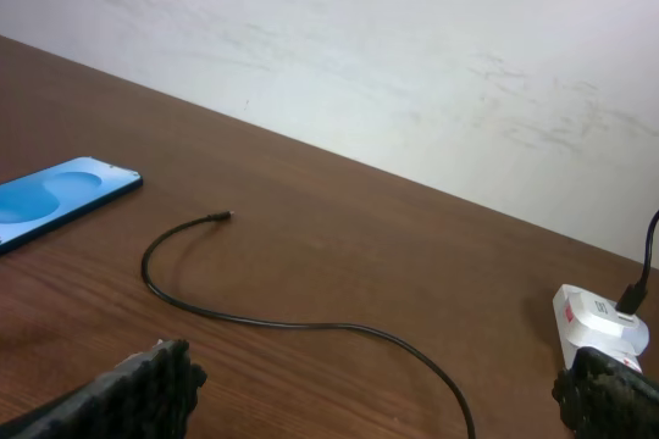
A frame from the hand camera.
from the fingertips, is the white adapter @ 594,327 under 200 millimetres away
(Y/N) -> N.
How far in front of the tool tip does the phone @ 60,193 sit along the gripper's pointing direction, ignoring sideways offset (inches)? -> 10.6 inches or so.
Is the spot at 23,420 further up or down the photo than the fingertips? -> In the photo, the spot at 23,420 appears further down.
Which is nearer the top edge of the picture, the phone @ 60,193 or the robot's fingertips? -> The phone @ 60,193 is nearer the top of the picture than the robot's fingertips.
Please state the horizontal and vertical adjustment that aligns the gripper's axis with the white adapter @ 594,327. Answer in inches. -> Move 7.2 inches to the right and 6.2 inches down.
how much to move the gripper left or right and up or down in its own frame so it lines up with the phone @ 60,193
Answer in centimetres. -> To line the gripper up with the phone @ 60,193 in its own frame, it should move 30.4 centimetres to the left and 6.0 centimetres down.
